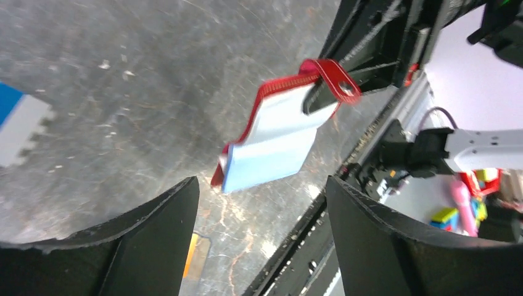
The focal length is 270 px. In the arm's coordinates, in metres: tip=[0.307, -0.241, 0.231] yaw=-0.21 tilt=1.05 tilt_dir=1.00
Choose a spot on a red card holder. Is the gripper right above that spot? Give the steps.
Red card holder: pixel (320, 69)
Where the gripper would land: (169, 173)
Error right in the picture ~ 0.051 m
Error up in the picture ~ 0.076 m
Picture right, in the arm's axes = (cos(yaw), sin(yaw)) = (cos(-0.21), sin(-0.21)) = (0.978, -0.208)
Picture up, in the arm's axes = (-sin(yaw), cos(yaw)) = (0.208, 0.978)
Move = error right * picture right + error up * picture up = 0.051 * (0.978, -0.208) + 0.076 * (0.208, 0.978) = (0.066, 0.064) m
Target = tip + move = (0.307, -0.241) + (0.066, 0.064) = (0.373, -0.177) m
Distance to move = sqrt(0.066**2 + 0.064**2) = 0.092 m
Lined up (within 0.02 m)? 0.092 >= 0.02, so no
